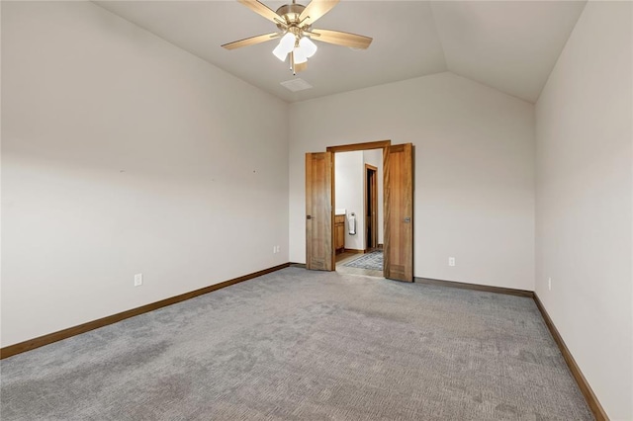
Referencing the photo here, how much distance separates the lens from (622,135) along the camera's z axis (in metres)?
1.36

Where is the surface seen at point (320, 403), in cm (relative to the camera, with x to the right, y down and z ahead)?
(3, 114, 175)

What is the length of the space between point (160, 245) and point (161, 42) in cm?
233

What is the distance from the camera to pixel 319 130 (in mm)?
5289

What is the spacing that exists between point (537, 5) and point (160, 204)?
3784mm

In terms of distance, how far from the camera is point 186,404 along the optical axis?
68.5 inches

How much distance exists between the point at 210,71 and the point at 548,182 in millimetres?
4168

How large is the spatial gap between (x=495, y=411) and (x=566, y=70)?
8.03ft

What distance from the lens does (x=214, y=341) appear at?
2.54m

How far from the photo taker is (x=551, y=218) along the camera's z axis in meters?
2.77

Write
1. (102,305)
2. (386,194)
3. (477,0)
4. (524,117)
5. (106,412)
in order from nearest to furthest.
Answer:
1. (106,412)
2. (477,0)
3. (102,305)
4. (524,117)
5. (386,194)

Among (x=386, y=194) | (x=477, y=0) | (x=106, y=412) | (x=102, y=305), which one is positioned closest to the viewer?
(x=106, y=412)

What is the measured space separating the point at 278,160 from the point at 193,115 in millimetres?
1800

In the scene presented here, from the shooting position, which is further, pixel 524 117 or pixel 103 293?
pixel 524 117

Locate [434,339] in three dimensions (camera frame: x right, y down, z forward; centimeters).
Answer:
(102, 112, 257)

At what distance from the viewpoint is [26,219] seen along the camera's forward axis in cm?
238

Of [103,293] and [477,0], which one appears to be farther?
[103,293]

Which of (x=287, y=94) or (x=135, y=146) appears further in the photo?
(x=287, y=94)

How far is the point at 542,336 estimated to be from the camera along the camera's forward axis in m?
2.61

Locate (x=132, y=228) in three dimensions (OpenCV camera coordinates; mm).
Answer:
(-1929, 191, 3107)

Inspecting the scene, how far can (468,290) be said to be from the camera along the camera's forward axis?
160 inches

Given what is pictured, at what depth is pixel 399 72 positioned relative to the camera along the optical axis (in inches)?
167

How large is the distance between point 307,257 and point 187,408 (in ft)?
12.0
